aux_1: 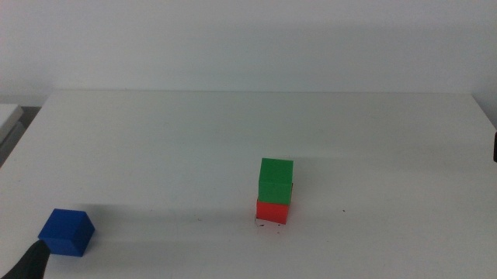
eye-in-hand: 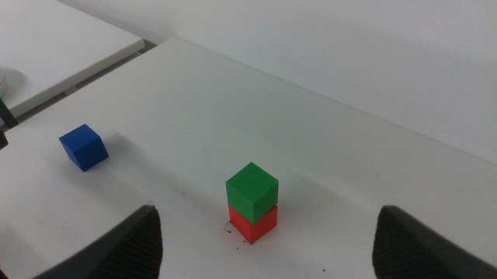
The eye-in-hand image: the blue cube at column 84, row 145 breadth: 5.8 centimetres
